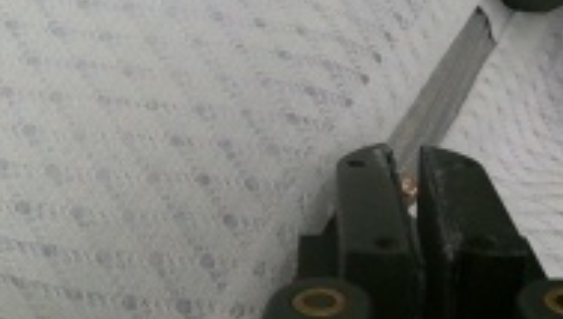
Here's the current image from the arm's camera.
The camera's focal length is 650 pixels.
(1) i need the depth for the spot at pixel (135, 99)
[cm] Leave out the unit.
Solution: 11.9
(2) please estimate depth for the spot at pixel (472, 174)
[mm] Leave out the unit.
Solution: 95
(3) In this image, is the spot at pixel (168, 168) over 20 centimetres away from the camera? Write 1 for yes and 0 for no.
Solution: 0
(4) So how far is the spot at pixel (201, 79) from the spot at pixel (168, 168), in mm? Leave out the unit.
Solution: 19
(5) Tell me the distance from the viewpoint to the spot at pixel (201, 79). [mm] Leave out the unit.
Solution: 125
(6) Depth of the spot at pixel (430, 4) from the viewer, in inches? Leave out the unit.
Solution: 6.1
